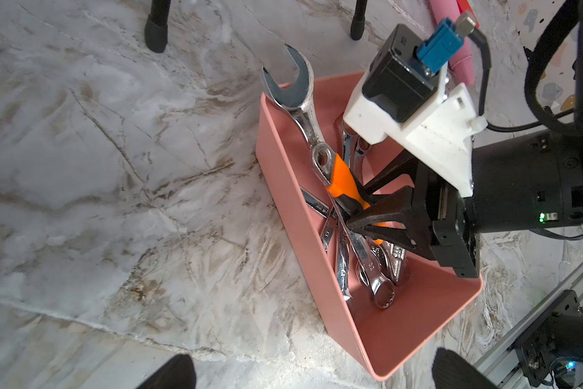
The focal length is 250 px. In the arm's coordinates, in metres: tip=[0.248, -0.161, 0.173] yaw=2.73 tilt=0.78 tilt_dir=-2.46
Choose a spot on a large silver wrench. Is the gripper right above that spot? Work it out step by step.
Large silver wrench: at (289, 89)
Where the gripper would land: (245, 314)
Offset right in the image ≈ 0.008 m
Offset up in the image ≈ 0.159 m
Image right, in the arm's axes = (cos(yaw), sin(yaw)) = (cos(2.73), sin(2.73)) = (-0.916, 0.400)
Image up, in the arm's axes = (-sin(yaw), cos(yaw)) = (-0.400, -0.916)
Move = offset right * image right + offset up * image up = 0.008 * (-0.916, 0.400) + 0.159 * (-0.400, -0.916) = (-0.071, -0.142) m
Target = tip + move = (0.248, -0.161) + (-0.071, -0.142) = (0.177, -0.303) m
Length of the move = sqrt((-0.071)^2 + (-0.142)^2) = 0.159 m
Lined up (within 0.02 m)? 0.159 >= 0.02, so no
